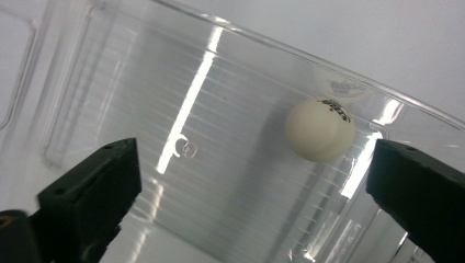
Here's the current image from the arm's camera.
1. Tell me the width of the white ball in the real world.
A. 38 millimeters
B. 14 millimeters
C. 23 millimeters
A
